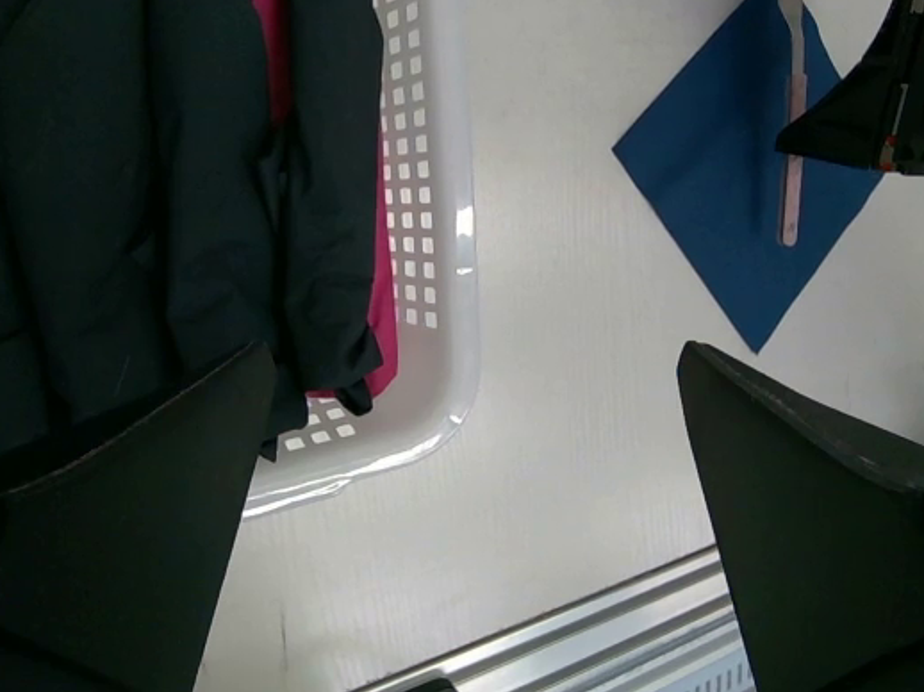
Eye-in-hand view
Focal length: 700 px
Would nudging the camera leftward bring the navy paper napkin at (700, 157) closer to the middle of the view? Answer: no
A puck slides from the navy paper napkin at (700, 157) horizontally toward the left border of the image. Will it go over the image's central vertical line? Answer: yes
